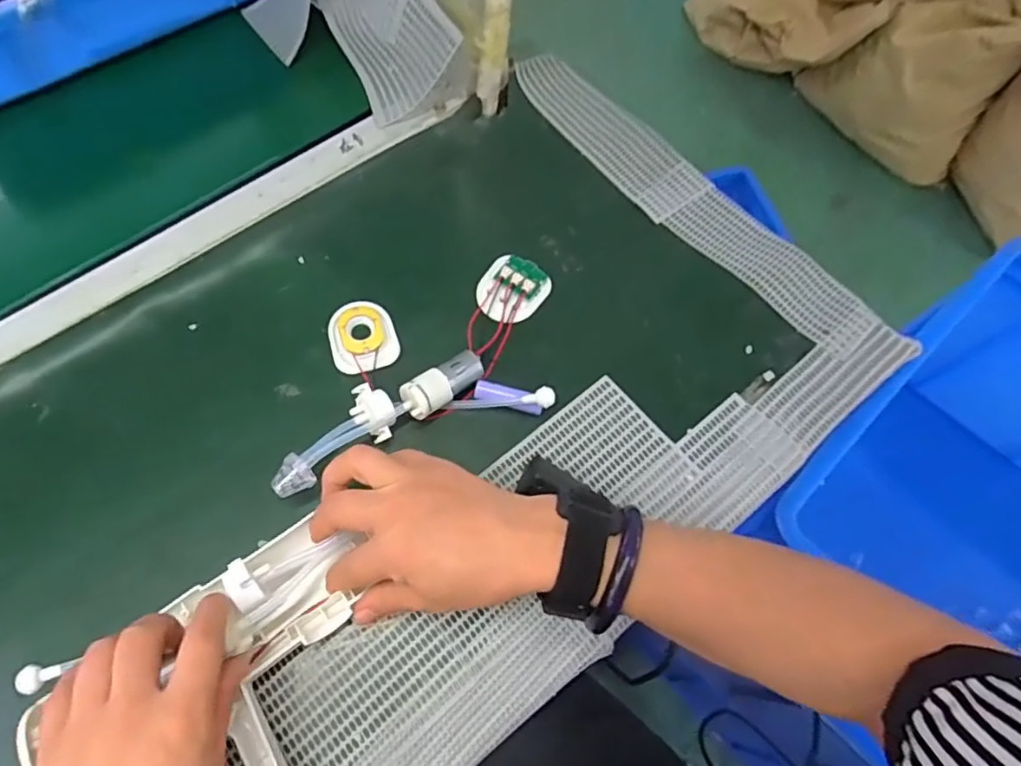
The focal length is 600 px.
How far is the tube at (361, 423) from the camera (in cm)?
40.0
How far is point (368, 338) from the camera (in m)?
0.450
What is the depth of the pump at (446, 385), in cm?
42.3
